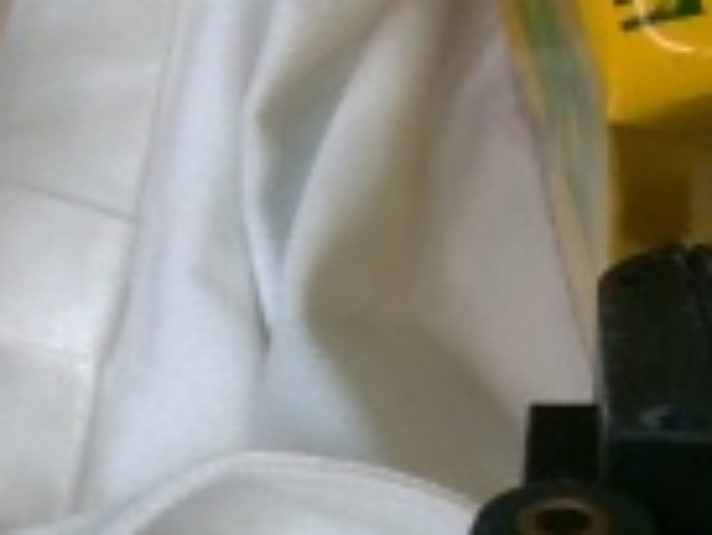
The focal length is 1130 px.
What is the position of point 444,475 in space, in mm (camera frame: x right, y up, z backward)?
(13, -29, -158)

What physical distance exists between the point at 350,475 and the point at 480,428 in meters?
0.050

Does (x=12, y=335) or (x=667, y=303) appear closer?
(x=667, y=303)

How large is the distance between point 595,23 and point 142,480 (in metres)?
0.098

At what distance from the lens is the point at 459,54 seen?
192 millimetres

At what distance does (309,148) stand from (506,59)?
4.5cm

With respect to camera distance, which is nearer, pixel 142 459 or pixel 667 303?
pixel 667 303

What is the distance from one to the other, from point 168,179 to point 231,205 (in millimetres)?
12

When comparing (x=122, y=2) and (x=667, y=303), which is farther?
(x=122, y=2)

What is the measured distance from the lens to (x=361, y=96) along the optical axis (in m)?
0.172

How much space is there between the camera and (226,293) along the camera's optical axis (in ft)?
0.544

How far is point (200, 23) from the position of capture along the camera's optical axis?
7.24 inches

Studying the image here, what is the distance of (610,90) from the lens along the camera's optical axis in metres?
0.093

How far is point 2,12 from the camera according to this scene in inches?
8.85

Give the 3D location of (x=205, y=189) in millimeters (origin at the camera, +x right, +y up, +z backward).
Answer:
(-21, 11, -171)

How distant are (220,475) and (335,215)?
0.144ft

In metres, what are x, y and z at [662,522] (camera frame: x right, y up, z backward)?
(0.020, -0.017, -0.073)

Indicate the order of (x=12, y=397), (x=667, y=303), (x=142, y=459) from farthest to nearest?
(x=12, y=397) > (x=142, y=459) > (x=667, y=303)

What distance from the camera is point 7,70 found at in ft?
0.644

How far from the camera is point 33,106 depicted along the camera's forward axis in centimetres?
19.8

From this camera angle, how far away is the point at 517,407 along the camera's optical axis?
17.6 centimetres

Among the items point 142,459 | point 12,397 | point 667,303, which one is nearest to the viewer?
point 667,303
